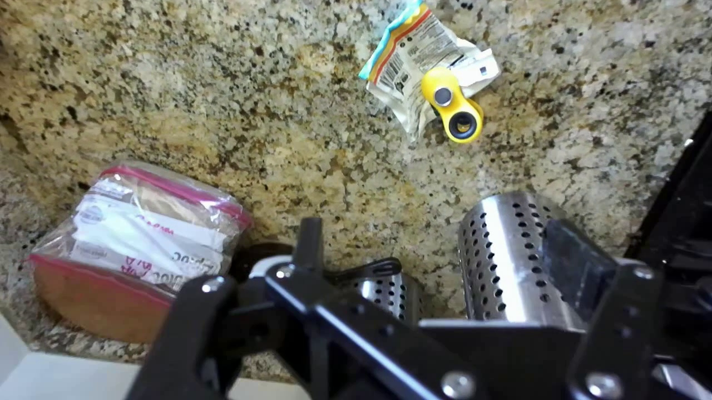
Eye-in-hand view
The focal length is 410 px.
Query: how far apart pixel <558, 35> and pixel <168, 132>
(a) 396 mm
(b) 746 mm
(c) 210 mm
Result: (a)
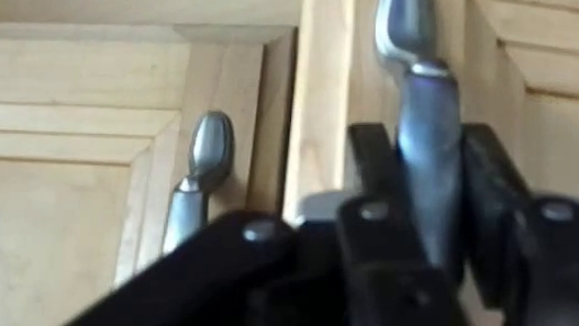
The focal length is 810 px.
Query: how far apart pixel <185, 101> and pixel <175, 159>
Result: 22 mm
